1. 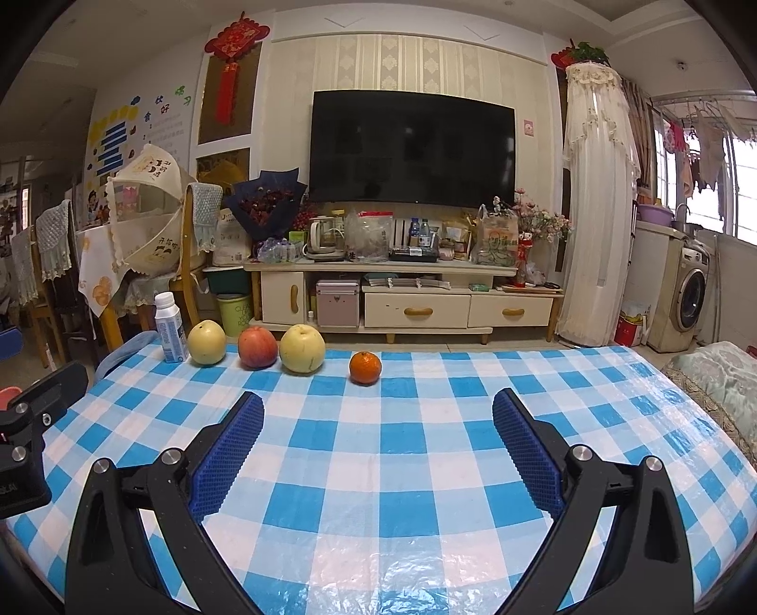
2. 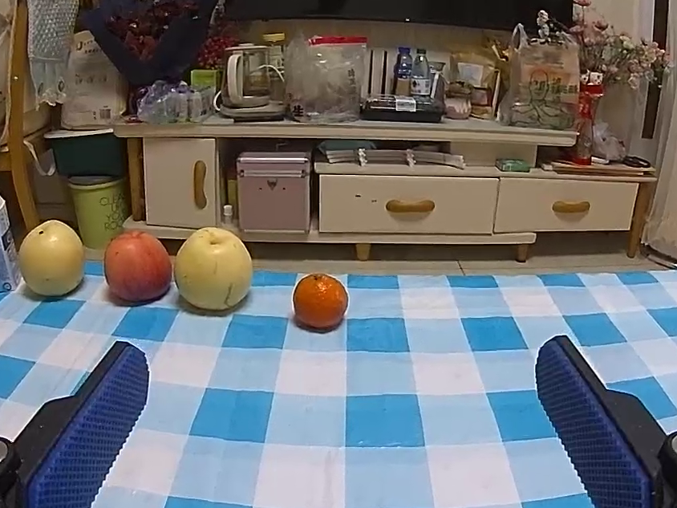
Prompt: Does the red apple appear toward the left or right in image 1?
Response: left

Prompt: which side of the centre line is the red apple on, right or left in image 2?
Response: left

